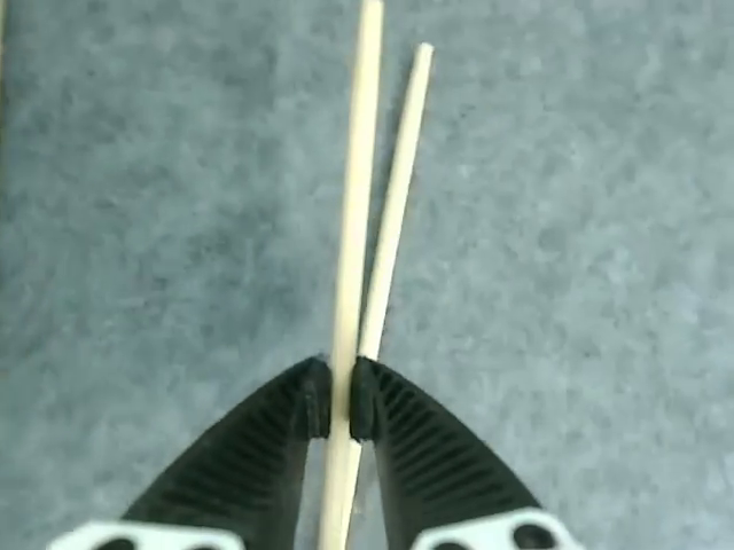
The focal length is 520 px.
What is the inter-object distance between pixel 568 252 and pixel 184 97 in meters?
0.124

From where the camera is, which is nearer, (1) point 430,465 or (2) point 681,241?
(1) point 430,465

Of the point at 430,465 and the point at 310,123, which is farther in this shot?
the point at 310,123

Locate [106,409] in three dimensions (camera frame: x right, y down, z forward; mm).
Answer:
(-81, 39, 152)

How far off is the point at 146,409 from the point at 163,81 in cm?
9.6

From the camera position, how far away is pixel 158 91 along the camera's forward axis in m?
0.152

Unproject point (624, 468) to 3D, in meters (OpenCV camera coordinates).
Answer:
(0.074, 0.059, 0.159)

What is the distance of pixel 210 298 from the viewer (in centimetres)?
15.3

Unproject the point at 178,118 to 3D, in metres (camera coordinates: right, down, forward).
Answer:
(-0.060, -0.046, 0.153)

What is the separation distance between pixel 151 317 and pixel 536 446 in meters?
0.122

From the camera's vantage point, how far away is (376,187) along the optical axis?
0.157m

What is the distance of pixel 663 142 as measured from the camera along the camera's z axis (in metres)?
0.160

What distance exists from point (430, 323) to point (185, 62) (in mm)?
106

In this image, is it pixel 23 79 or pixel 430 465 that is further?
pixel 23 79

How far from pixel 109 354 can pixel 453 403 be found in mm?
103

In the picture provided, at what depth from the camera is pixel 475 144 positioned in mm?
157

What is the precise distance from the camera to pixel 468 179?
15.7cm

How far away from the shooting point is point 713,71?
160 mm

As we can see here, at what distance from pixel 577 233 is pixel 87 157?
0.483ft

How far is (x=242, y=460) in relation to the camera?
0.300 ft

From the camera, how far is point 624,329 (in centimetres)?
16.0
